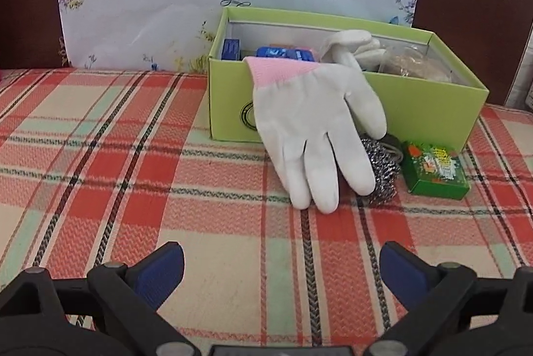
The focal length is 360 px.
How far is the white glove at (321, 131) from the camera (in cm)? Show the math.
Physical size ≈ 12.1 cm
Opposite edges: (309, 62), (336, 207)
Size in the image = √((336 − 309)² + (207 − 62)²) = 147 px
Distance from the camera = focal length × physical size / size in the image = 360 × 12.1 / 147 = 29.6 cm
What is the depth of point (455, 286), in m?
0.079
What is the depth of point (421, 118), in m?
0.338
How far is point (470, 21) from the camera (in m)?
0.432
